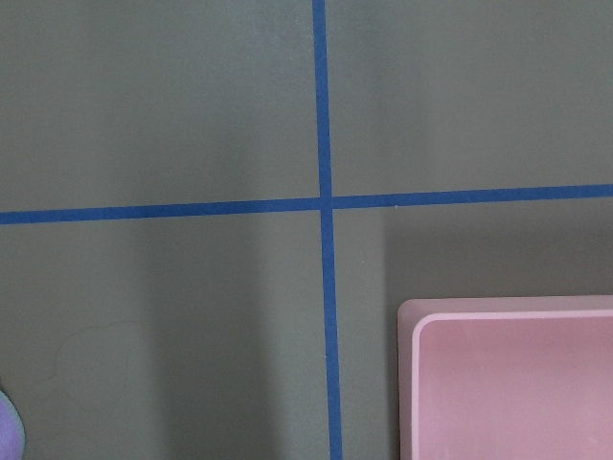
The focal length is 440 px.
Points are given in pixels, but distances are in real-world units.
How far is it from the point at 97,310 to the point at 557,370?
1.241 feet

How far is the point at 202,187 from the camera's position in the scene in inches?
14.34

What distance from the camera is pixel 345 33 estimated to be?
36.0 centimetres

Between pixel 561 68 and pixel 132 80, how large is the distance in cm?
34.9

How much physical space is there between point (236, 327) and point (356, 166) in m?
0.165

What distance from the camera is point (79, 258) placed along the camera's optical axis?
1.205 feet

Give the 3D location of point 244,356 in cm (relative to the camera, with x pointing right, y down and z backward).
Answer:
(-5.2, 10.6, -36.4)

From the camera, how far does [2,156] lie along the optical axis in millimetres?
368

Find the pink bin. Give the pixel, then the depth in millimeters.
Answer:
(517, 383), 356 millimeters

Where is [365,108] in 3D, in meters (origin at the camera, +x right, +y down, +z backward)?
(0.047, -0.097, -0.360)

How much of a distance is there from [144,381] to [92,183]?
170mm

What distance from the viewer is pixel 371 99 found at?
360 millimetres

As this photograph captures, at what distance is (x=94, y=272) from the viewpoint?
367mm

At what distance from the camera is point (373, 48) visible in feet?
1.181

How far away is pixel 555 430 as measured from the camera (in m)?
0.354
